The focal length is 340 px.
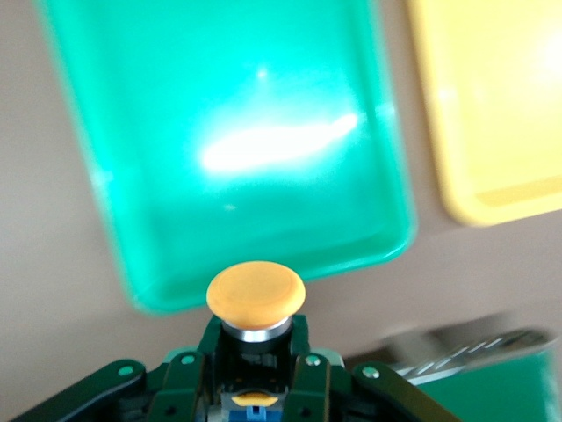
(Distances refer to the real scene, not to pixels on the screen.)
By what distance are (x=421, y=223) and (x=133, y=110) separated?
28.2 cm

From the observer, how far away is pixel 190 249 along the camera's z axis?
0.314m

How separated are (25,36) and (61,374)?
0.310 meters

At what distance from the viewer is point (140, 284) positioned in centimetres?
29.6

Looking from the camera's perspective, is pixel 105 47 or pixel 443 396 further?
pixel 105 47

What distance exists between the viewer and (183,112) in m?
0.300

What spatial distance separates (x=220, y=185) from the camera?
1.013 ft

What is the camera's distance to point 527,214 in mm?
295

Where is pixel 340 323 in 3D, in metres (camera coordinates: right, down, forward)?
(0.055, 0.107, 0.328)

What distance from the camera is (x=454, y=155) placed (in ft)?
0.939

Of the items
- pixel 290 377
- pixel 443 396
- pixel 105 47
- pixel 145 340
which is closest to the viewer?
pixel 290 377

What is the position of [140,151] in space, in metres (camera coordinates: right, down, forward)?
(-0.127, -0.054, 0.303)

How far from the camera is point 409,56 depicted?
0.978 ft

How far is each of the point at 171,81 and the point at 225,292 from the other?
0.232 m

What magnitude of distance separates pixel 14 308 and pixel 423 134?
0.412m

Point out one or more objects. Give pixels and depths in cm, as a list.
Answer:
- yellow-capped button (255,294): 13.1 cm

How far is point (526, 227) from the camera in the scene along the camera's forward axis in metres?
0.322

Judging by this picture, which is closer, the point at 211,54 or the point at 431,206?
the point at 211,54
